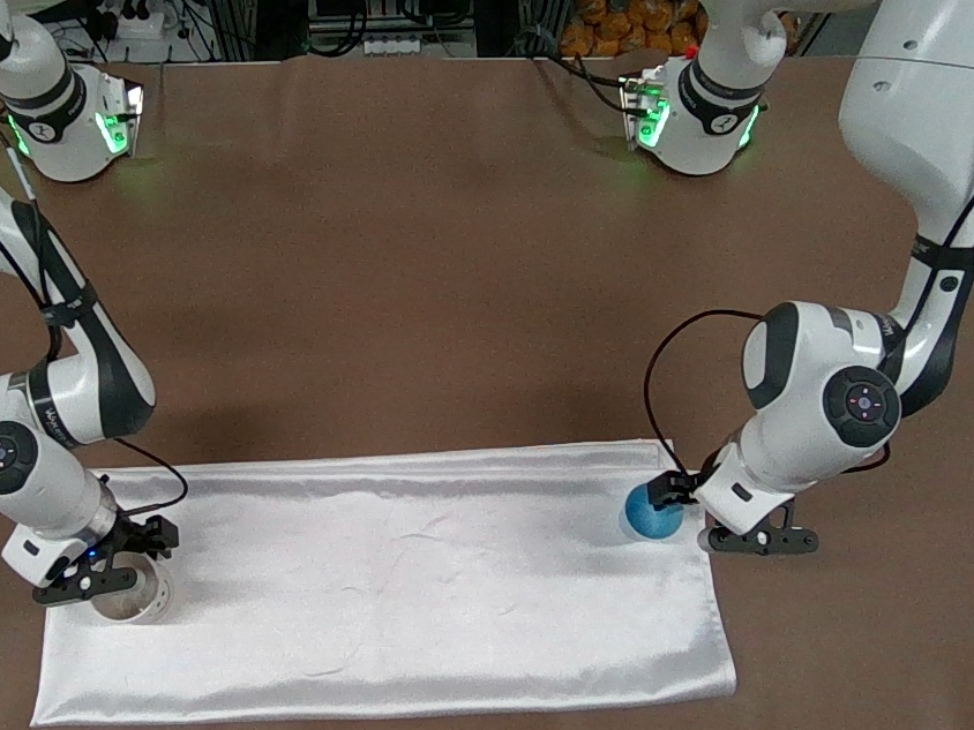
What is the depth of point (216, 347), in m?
1.167
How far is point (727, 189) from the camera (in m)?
1.238
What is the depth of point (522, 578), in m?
1.031
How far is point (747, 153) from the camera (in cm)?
125.5
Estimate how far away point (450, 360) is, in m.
1.146
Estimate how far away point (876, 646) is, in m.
0.998
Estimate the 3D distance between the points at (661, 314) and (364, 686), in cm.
70.2
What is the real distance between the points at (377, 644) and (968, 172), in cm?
79.6
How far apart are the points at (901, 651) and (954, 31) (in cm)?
77.2
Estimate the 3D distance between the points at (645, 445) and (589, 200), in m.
0.429
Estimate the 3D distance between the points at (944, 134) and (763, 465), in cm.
31.3
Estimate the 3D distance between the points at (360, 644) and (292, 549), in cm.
15.8
